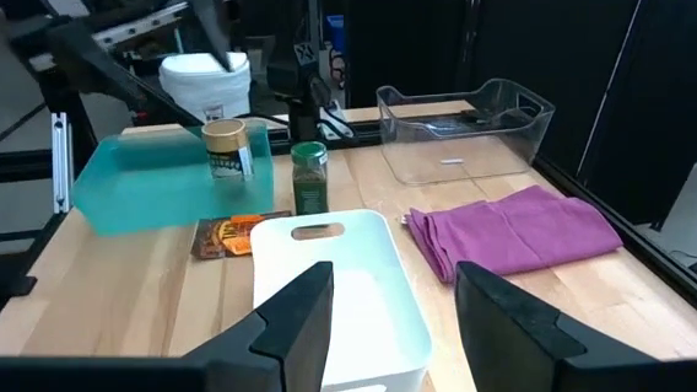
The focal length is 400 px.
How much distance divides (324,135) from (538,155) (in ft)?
1.199

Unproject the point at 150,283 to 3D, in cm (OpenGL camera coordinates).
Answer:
(-22.6, -10.0, -45.2)

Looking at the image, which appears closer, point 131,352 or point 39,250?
point 131,352

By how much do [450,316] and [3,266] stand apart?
526 mm

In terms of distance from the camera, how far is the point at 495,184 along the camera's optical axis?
617mm

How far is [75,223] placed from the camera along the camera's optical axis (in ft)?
1.807

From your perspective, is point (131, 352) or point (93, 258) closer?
point (131, 352)

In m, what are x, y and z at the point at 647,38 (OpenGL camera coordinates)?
(1.016, 0.533, -1.338)

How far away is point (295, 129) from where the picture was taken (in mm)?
701

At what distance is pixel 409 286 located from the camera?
33.3 cm

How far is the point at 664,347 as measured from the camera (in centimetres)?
36.9

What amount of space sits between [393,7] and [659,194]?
4.720 ft

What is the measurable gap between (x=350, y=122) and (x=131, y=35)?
1.606 ft

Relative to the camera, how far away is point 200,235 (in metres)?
0.517

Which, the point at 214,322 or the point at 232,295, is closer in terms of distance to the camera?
the point at 214,322

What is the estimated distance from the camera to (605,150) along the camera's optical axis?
1.575m

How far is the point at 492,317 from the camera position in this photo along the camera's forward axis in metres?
0.080

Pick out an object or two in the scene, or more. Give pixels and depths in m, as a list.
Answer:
- green-lidded jar [311, 173]: 0.488 m
- tan-lidded jar [225, 150]: 0.526 m
- orange packet [225, 235]: 0.509 m
